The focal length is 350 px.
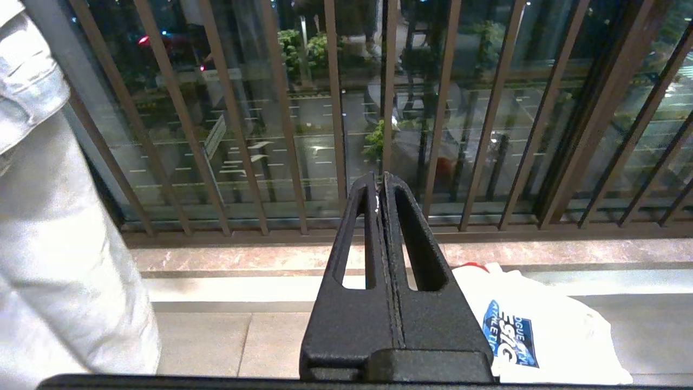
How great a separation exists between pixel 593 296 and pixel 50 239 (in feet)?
5.006

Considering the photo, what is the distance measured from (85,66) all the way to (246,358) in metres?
0.974

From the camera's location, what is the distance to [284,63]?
0.807 meters

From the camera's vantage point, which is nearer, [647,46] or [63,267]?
[63,267]

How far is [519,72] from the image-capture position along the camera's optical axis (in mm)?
822

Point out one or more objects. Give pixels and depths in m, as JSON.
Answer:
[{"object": "white garment", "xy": [541, 330], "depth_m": 0.868}]

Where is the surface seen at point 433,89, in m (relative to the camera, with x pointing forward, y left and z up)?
(0.846, -0.213, 0.260)

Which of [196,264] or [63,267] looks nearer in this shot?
[63,267]

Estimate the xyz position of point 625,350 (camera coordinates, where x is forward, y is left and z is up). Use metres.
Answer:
(1.164, -0.935, -0.508)

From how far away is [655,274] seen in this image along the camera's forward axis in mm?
1165

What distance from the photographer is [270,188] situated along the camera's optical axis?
1072 millimetres

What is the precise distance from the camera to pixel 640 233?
1.121 m

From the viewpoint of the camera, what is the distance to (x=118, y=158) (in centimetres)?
102.7

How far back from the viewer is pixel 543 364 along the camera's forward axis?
0.798 m

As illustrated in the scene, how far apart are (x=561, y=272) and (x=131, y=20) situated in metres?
1.393

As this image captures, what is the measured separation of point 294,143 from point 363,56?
0.294 metres

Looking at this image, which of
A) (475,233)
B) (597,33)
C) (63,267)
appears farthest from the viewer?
(475,233)

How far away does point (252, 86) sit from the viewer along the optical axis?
2.775 feet
